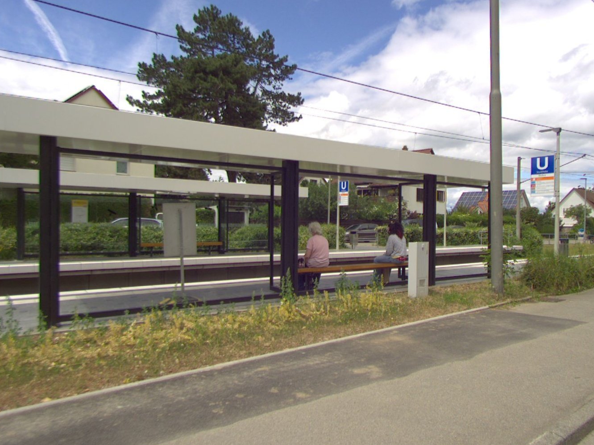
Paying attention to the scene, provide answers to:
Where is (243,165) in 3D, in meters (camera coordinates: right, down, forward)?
(-0.84, -0.88, 7.20)

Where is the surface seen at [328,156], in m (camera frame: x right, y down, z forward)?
(0.56, -1.13, 7.89)

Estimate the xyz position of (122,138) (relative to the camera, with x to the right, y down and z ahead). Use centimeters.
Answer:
(-232, -108, 609)

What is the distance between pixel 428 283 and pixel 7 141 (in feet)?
25.9

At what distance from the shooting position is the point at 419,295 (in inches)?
322

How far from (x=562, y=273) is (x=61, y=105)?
34.8 ft

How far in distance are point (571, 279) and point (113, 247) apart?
51.6ft

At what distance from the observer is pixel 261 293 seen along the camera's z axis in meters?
7.39

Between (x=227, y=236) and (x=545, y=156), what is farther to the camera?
(x=227, y=236)

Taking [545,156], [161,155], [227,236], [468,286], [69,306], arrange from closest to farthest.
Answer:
[161,155]
[69,306]
[468,286]
[545,156]
[227,236]

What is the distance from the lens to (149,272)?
1584 cm

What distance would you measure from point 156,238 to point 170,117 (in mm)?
13344

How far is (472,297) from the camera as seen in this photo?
846 cm

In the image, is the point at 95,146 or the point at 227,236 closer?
the point at 95,146

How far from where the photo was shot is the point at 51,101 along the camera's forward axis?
5661 mm

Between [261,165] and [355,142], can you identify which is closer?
[261,165]

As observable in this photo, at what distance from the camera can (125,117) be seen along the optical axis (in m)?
6.12

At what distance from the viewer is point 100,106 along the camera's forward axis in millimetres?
5940

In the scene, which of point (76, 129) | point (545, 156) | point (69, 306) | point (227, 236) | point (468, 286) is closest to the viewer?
point (76, 129)

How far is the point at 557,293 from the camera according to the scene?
9.72m

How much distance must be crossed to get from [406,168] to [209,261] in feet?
30.9

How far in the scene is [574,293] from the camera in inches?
376

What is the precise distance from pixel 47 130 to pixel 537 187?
42.6 feet
